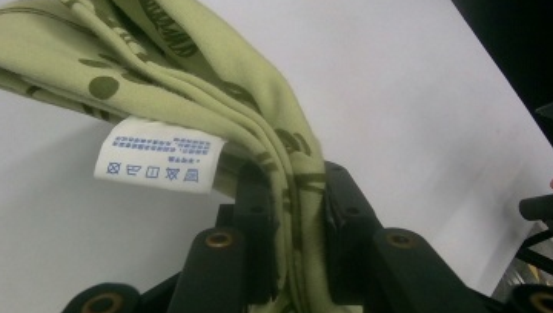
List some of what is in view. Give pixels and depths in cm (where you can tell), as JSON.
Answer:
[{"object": "white care label", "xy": [158, 152], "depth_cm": 8.3}, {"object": "green cloth", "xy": [163, 52]}]

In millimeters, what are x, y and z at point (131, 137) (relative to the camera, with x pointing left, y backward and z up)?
(37, -82, 5)

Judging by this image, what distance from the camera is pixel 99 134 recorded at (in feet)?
0.71

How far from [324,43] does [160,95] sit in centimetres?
27.5

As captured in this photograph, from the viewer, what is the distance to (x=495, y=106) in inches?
17.55

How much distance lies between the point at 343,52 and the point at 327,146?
0.11m

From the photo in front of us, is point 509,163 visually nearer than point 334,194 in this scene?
No

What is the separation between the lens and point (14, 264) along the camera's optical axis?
0.18 m

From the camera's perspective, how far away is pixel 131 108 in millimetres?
86

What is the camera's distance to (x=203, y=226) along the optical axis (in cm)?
23.3

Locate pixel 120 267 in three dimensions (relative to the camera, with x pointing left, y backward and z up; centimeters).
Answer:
(9.8, -20.1, -7.0)

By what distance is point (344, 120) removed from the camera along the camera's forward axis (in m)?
0.32

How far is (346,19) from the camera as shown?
0.36 m

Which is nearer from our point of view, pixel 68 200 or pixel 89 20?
pixel 89 20

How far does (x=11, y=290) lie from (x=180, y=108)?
0.17m

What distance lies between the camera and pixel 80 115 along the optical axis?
0.21m

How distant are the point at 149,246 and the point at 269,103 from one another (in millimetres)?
155

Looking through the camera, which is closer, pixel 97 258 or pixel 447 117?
pixel 97 258
